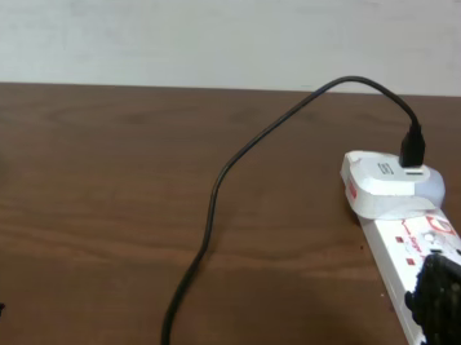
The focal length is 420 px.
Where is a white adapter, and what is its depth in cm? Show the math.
Location: (394, 193)
Edges: (375, 257), (451, 225)
Apparent size = √((451 − 375)² + (257 − 225)²) = 82 px
Physical size ≈ 6.6 cm
Distance from the camera = focal length × physical size / apparent size = 420 × 6.6 / 82 = 33.8 cm
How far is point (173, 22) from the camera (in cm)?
55.7
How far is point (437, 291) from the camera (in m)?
0.086
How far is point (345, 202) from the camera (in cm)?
38.1
